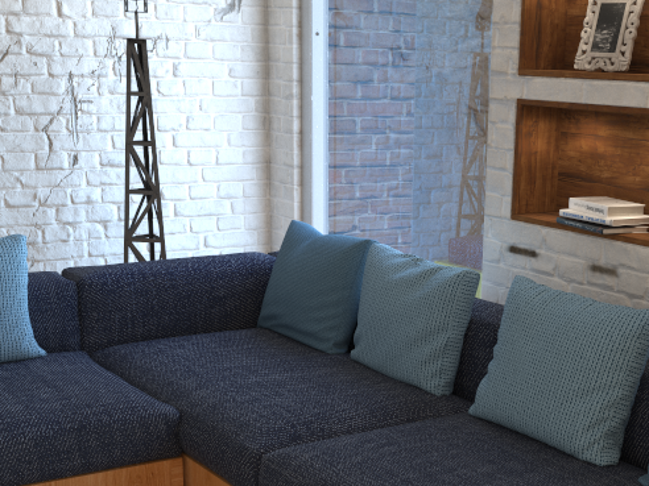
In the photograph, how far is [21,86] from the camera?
15.8ft

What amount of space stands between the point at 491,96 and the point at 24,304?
5.29 feet

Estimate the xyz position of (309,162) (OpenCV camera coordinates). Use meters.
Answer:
(-0.06, -0.34, 5.17)

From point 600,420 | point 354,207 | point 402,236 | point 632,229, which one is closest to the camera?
point 600,420

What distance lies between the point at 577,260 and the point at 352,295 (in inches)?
31.8

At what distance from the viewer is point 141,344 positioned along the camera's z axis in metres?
3.97

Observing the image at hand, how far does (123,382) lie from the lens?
3577mm

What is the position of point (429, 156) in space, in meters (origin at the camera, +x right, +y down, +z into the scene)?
(0.41, -0.33, 4.50)

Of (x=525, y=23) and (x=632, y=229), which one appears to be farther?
(x=525, y=23)

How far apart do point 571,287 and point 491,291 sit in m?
0.39

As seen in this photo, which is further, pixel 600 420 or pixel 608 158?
pixel 608 158

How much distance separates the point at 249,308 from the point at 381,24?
1.28m

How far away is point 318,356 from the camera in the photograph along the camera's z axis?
3.81m

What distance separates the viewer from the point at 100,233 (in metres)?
5.06

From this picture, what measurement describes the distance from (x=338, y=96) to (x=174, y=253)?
100 centimetres

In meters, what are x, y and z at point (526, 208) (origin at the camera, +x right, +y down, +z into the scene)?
(0.64, -0.11, 3.67)

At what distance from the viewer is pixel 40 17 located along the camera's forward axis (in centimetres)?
483

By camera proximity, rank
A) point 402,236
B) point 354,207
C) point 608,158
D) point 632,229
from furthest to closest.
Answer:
point 354,207, point 402,236, point 608,158, point 632,229

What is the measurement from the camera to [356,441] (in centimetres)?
293

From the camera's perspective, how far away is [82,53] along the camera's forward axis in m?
4.93

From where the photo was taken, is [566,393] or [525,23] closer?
[566,393]

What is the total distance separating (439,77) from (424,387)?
1.46m

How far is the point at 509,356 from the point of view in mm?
3020
